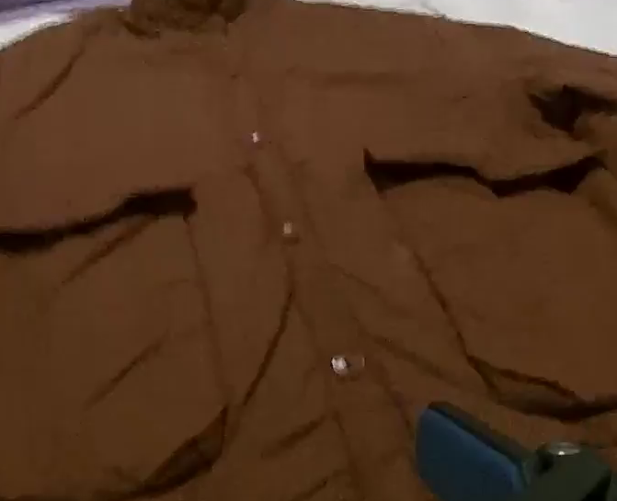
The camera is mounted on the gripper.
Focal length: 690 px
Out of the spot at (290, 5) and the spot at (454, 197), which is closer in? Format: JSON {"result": "spot at (454, 197)"}
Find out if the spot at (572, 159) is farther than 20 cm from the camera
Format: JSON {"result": true}
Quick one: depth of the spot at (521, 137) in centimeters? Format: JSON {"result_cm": 48.3}
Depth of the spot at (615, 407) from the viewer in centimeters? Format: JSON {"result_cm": 29.6}
